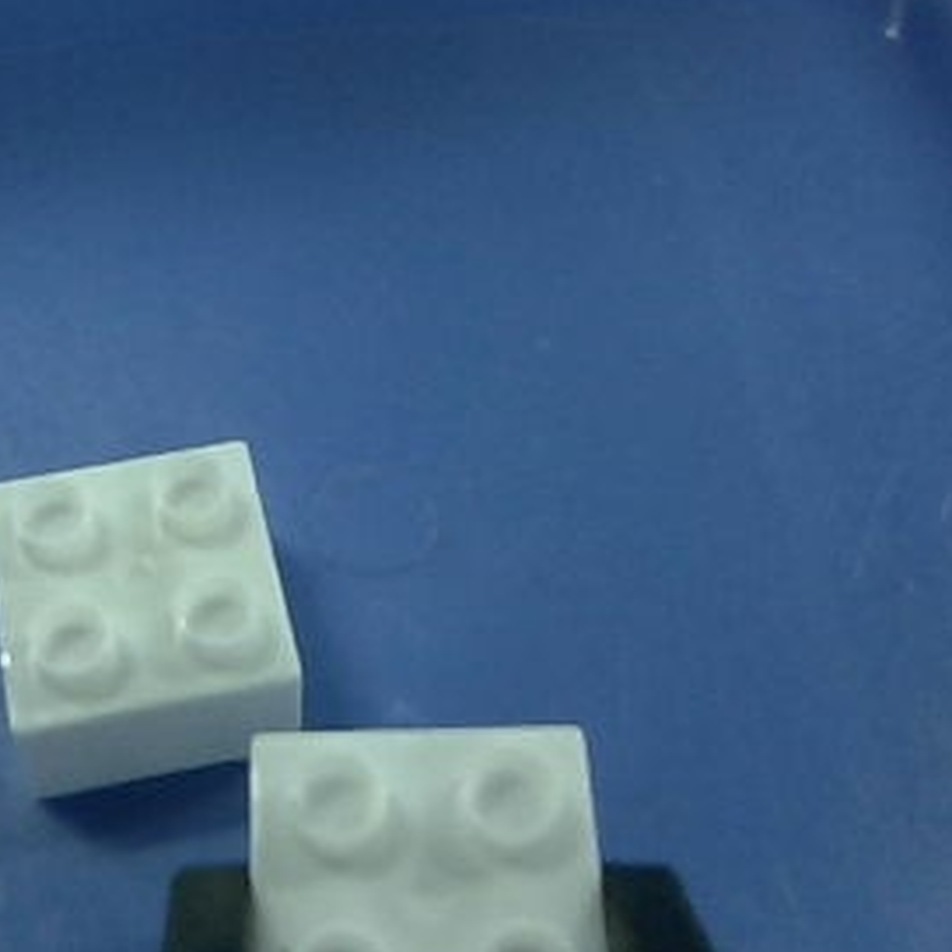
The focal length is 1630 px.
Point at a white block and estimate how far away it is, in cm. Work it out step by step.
Position in the image: (138, 589)
Edges: (113, 463), (168, 773)
Size in the image = √((168 - 113)² + (773 - 463)²) = 315 px
Real size ≈ 3.7 cm
Distance = focal length · real size / size in the image = 1630 · 3.7 / 315 = 19.1 cm
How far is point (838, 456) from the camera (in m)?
0.219
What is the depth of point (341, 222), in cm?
24.3
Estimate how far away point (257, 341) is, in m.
0.230
